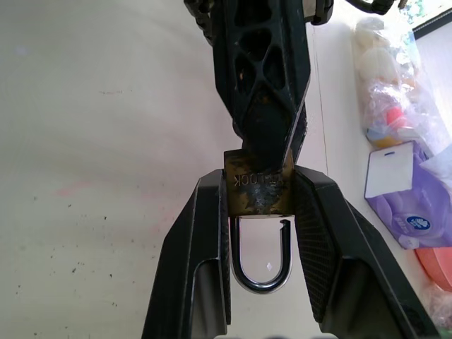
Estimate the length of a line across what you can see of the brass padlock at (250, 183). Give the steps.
True span ~ 2.1 cm
Edges: (227, 183), (290, 183)
Span in pixels = 290 - 227 = 63 px
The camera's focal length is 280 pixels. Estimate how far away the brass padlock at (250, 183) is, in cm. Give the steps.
Distance = focal length * true span / span in pixels = 280 * 2.1 / 63 = 9.3 cm
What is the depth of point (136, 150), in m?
0.16
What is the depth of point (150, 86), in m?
0.18
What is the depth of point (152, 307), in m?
0.05
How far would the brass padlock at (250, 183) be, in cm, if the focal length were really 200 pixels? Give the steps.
Distance = focal length * true span / span in pixels = 200 * 2.1 / 63 = 6.7 cm
